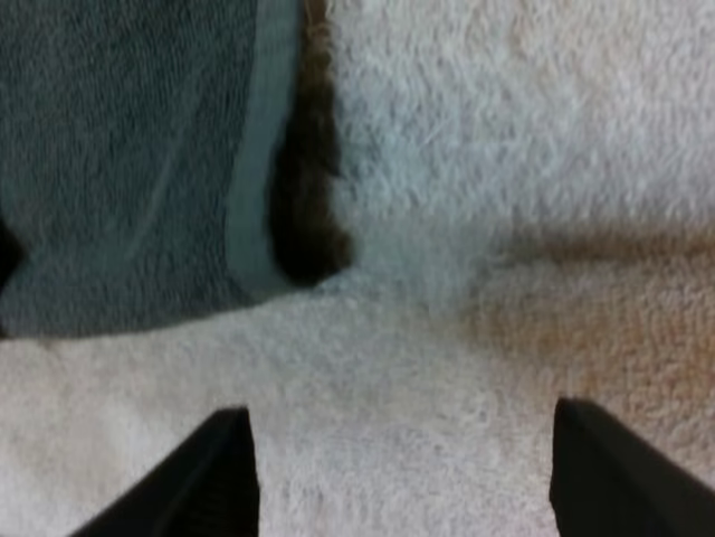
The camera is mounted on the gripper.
**Question:** Which is farther out, the surface at (x=93, y=93) or the surface at (x=685, y=205)?
A: the surface at (x=93, y=93)
B: the surface at (x=685, y=205)
**Answer:** A

**Question:** At what distance from the camera does the surface at (x=182, y=294) appear?
A: 3.2 centimeters
B: 11.7 centimeters
C: 6.2 centimeters
D: 22.3 centimeters
**Answer:** D

**Question:** What is the Euclidean distance between the surface at (x=280, y=506) and the surface at (x=93, y=93)?
A: 9.2 centimeters
B: 15.1 centimeters
**Answer:** B

**Question:** In this photo, does the surface at (x=301, y=347) lie less than 50 centimeters from the point the shot was taken from?
A: No
B: Yes
**Answer:** B

**Question:** whats closer to the camera the surface at (x=610, y=216) or the surface at (x=220, y=293)
A: the surface at (x=220, y=293)
B: the surface at (x=610, y=216)
**Answer:** B

**Question:** How far does the surface at (x=280, y=506) lie from the point of view of this shot?
A: 23.4 centimeters
B: 11.0 centimeters
C: 5.1 centimeters
D: 2.4 centimeters
**Answer:** A

**Question:** Measure the straight-line distance from the surface at (x=301, y=347) to the surface at (x=182, y=294).
A: 2.5 centimeters
B: 4.3 centimeters
C: 1.4 centimeters
D: 7.4 centimeters
**Answer:** B

